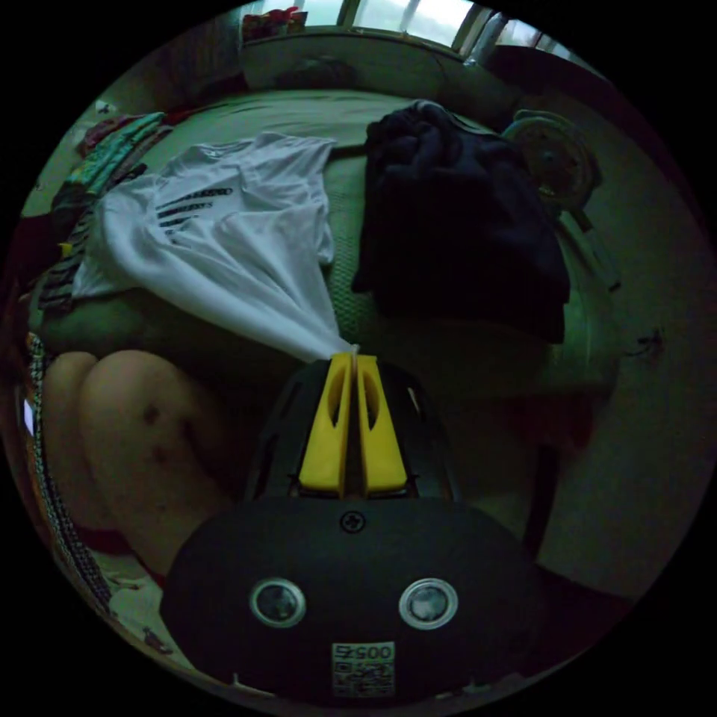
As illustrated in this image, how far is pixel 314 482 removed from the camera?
2.33 inches

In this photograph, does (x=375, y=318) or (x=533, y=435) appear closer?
(x=375, y=318)

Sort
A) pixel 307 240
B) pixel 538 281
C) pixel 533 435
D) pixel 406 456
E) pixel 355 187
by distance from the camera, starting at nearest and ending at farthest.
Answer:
pixel 406 456 → pixel 538 281 → pixel 307 240 → pixel 355 187 → pixel 533 435

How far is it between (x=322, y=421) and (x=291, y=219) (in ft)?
0.757

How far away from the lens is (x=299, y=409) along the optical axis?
0.081m

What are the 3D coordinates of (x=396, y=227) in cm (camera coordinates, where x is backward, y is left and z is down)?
(-12.9, -2.5, -9.6)

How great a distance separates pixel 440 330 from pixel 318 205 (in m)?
0.201

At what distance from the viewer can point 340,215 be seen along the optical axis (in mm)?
226

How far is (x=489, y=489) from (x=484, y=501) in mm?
53

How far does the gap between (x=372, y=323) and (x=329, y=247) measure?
9.1 centimetres

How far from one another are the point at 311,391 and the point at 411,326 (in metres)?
0.148

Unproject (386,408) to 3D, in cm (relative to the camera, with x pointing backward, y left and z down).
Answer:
(-8.3, -1.0, 1.8)

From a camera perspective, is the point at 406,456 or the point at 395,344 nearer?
the point at 406,456

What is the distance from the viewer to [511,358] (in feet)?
0.786

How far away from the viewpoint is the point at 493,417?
684 millimetres

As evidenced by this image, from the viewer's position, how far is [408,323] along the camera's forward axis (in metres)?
0.206

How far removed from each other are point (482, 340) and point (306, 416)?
0.226 metres

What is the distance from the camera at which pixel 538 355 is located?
0.799 feet

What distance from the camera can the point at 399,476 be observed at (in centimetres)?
6.1

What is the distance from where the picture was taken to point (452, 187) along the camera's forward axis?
0.327 ft

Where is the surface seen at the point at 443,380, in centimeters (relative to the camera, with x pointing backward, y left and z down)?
(-24.1, -9.9, 1.9)

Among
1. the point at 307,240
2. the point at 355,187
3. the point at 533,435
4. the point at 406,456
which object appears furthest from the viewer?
the point at 533,435
